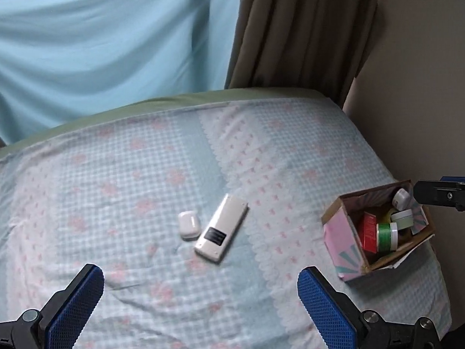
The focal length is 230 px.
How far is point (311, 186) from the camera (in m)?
0.56
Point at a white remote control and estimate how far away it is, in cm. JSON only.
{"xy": [221, 231], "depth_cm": 48.2}
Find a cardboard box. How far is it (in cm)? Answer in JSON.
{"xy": [344, 248], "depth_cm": 41.8}
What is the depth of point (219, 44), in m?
0.78
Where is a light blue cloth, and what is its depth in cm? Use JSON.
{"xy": [82, 47], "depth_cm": 62.1}
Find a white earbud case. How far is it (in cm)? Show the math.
Location: (188, 225)
Edges: (186, 211), (191, 240)
Size in the image = √((191 - 186)² + (240 - 211)²) = 29 px
True size ≈ 6.6 cm
Depth = focal length · true size / size in the image = 230 · 6.6 / 29 = 52.3 cm
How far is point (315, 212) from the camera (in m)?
0.52
